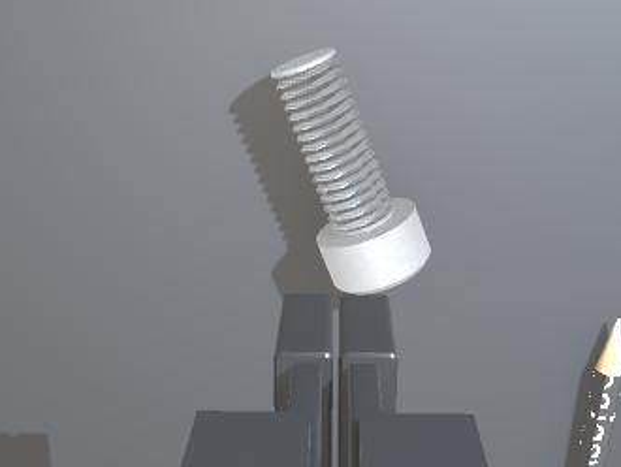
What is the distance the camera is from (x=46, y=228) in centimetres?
27.1

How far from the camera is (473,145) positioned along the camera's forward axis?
26.1 centimetres

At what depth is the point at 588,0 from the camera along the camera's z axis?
246mm

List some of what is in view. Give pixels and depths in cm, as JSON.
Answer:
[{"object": "bolt", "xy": [349, 181], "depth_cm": 24.0}]

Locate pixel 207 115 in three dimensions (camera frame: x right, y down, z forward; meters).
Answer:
(-0.031, -0.036, 0.258)

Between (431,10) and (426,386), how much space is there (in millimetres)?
125

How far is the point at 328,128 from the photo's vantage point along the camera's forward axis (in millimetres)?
236

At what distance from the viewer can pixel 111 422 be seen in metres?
0.296

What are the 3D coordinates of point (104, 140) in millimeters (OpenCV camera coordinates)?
(-63, -28, 261)

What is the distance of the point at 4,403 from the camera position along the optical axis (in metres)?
0.294

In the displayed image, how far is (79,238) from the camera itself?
27.2 cm

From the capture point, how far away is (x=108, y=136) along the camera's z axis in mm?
261
